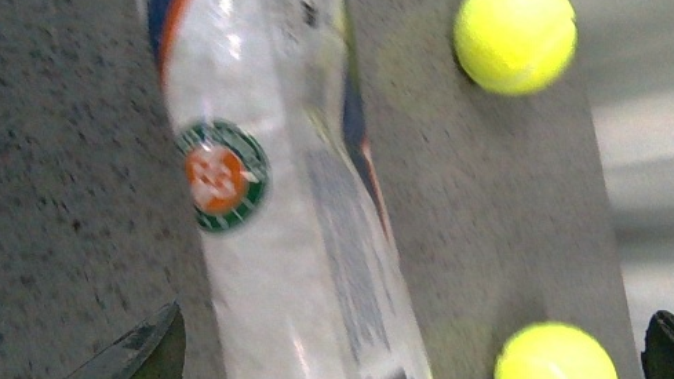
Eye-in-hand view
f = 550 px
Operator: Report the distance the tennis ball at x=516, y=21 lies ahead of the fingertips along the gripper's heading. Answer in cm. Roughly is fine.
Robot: Around 22 centimeters forward.
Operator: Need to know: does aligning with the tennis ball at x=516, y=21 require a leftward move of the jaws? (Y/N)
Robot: N
